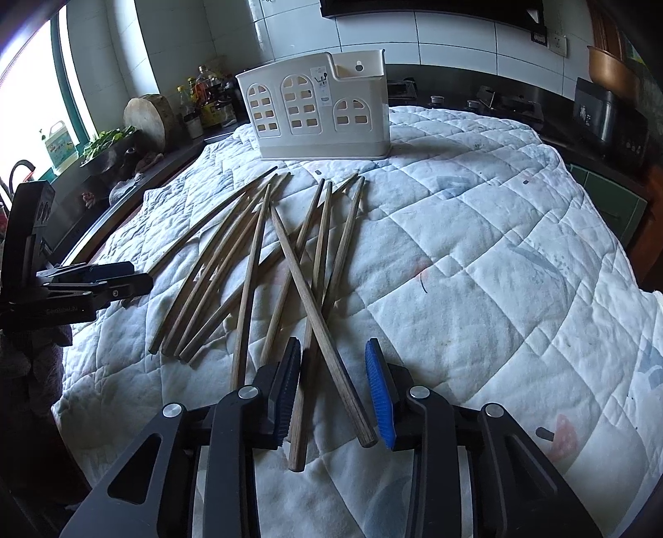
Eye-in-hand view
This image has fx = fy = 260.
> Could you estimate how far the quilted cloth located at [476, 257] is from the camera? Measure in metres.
Roughly 0.161 m from the viewpoint.
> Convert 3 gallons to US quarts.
3 gallons equals 12 US quarts.
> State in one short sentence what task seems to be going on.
The robot seems to be picking up wooden sticks, perhaps to put them in the white holder.
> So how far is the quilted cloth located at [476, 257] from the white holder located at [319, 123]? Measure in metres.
0.233 m or so.
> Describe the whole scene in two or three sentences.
A pile of thin wooden sticks lies on a white quilted cover in a tiled kitchen, with a white plastic basket behind them. Black gripper jaws reach in from the bottom edge, and another black device is visible at the left. Counters with bottles, greens and kitchen items line the background near a bright window.
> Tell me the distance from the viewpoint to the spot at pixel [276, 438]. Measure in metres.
The spot at pixel [276, 438] sits about 0.065 m away.
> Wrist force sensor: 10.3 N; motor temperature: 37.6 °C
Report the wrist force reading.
10.3 N
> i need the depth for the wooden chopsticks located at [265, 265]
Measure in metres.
Approximately 0.182 m.
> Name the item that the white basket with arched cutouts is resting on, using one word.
Quilt
